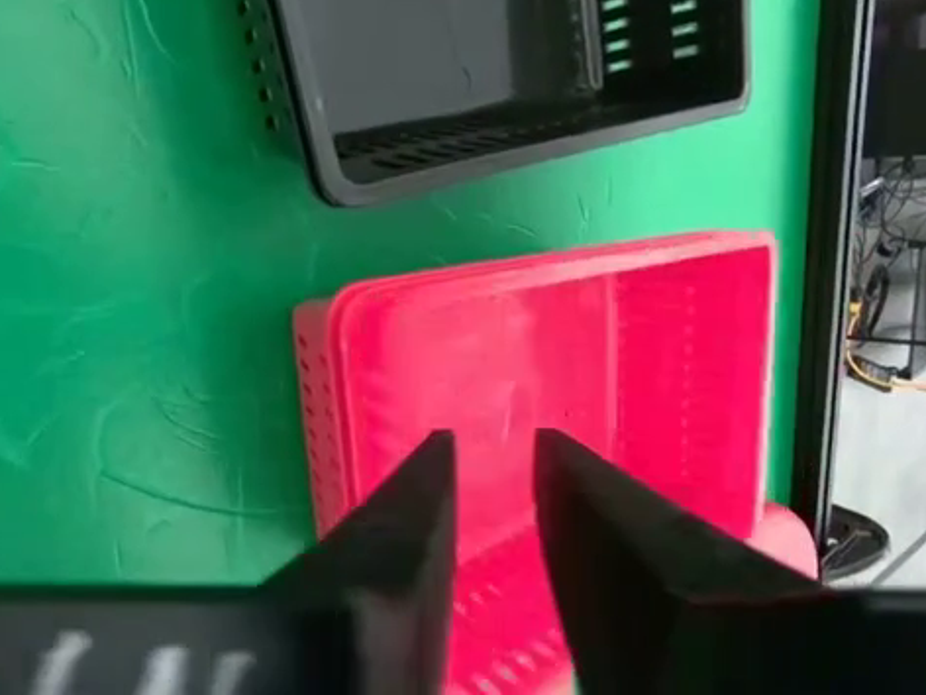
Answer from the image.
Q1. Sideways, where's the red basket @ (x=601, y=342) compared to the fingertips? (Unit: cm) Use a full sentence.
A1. The lateral move that lines the hand up with the red basket @ (x=601, y=342) is 5.2 centimeters right.

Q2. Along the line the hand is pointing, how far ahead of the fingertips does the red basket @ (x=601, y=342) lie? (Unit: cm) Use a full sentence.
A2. The red basket @ (x=601, y=342) lies ahead of the gripper tips, along the gripper axis, by 12.6 centimeters.

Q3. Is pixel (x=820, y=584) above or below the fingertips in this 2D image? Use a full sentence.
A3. Pixel (x=820, y=584) appears below the fingertips in the 2D image.

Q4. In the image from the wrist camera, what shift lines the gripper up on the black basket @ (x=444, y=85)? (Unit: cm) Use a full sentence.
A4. The alignment correction needed for the black basket @ (x=444, y=85) in the end effector's frame is 0.7 centimeters left and 6.3 centimeters up.

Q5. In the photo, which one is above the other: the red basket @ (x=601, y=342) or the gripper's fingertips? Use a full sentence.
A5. The red basket @ (x=601, y=342) appears above the gripper's fingertips in the photo.

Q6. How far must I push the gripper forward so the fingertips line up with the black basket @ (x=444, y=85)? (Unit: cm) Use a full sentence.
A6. In the gripper's forward direction, the gap from the tips to the black basket @ (x=444, y=85) measures 11.2 centimeters.

